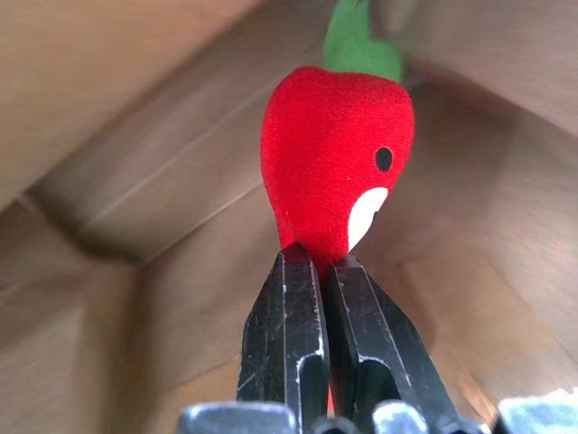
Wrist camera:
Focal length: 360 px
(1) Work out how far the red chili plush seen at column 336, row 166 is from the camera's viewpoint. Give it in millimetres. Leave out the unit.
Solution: 89
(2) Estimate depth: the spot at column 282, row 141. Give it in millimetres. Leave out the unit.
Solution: 93
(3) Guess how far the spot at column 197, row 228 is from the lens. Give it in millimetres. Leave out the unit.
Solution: 260
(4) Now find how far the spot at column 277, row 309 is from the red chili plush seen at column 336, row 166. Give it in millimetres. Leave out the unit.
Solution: 39
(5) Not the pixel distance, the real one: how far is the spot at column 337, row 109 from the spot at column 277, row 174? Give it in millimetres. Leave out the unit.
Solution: 22
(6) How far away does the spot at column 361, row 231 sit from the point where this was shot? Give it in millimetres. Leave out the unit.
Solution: 91
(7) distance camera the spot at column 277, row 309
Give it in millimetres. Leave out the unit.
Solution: 68
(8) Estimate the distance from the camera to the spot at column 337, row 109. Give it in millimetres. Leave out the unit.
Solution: 90
